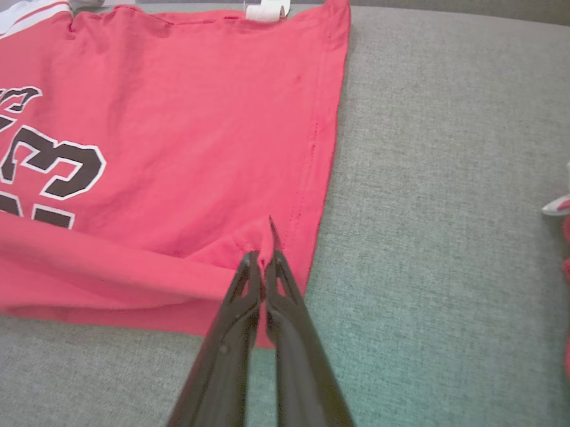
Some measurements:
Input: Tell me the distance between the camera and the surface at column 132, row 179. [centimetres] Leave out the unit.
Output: 16.7
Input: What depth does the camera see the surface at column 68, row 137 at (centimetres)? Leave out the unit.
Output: 18.6
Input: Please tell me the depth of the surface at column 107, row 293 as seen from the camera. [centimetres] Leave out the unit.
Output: 13.4
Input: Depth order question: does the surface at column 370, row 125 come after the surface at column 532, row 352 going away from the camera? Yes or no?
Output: Yes
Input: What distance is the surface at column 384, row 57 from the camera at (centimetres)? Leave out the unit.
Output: 21.1
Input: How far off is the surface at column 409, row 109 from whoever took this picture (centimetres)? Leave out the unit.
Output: 18.8
